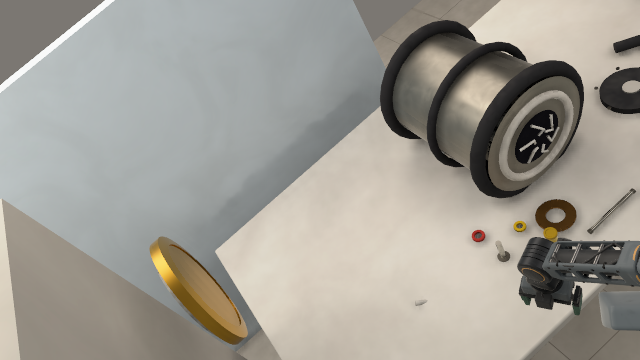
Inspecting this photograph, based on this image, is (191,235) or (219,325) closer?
(219,325)

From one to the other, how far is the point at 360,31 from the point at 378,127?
0.396m

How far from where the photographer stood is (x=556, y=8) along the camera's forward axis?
2.042 metres

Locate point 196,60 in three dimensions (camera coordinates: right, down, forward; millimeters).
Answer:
(-430, -416, 1825)

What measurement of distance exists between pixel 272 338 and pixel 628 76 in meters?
1.426

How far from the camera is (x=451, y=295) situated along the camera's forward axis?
1.529m

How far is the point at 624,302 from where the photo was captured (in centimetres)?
62.4

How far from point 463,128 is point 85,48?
117.3cm

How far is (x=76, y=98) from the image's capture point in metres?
1.684

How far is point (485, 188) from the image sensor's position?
1.520 m

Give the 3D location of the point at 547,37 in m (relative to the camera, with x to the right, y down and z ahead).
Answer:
(0.855, -0.535, 1.971)

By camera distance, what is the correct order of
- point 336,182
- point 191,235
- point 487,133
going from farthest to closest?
point 191,235, point 336,182, point 487,133

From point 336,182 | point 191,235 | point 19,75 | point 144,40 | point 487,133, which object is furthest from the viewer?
point 191,235

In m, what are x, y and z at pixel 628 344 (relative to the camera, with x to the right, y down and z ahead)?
(1.124, 0.600, 1.912)

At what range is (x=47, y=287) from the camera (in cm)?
102.1

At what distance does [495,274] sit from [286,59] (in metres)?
1.087

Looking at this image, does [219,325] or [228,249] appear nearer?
[219,325]

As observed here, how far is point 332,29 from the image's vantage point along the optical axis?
2042 mm

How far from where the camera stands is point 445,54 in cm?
161.8

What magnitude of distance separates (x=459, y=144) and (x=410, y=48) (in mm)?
372

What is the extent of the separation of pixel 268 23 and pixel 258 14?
0.052m

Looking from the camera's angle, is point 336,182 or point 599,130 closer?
point 599,130

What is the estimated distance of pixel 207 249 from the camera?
2255 mm
